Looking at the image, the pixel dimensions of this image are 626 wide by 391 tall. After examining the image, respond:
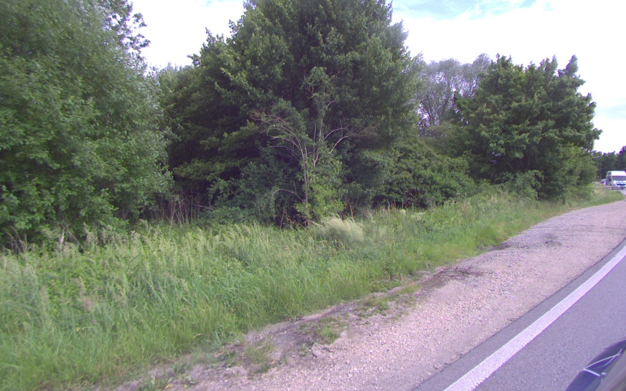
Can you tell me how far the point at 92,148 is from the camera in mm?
7048

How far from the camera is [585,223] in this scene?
602 inches

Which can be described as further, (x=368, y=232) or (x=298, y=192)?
(x=298, y=192)

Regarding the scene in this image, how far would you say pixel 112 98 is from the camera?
7782 millimetres

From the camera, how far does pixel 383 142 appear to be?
44.9 feet

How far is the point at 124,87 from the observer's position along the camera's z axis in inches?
357

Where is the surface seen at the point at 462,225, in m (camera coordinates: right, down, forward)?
(4.56, 0.89, 12.11)

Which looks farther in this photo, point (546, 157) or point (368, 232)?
point (546, 157)

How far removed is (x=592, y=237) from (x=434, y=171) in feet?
28.2

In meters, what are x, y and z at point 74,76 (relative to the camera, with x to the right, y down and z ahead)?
(-4.80, -2.30, 7.31)

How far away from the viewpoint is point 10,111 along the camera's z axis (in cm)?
589

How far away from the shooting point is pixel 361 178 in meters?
13.2

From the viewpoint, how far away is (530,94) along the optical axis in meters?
26.8

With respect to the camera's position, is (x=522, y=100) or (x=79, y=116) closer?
(x=79, y=116)

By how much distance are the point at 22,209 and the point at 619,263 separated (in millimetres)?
10732

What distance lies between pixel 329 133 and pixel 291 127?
1.96m

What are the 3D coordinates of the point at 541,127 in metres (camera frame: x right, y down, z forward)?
(13.57, -3.89, 23.48)

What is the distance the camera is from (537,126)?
78.0 feet

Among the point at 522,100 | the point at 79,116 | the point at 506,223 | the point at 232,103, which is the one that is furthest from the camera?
the point at 522,100

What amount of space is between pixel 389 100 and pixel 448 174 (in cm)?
955

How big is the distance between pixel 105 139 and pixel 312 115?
326 inches

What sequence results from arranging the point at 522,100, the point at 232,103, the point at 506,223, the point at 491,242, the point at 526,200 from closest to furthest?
the point at 491,242
the point at 232,103
the point at 506,223
the point at 526,200
the point at 522,100

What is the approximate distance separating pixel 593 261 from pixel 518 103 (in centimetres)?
1874
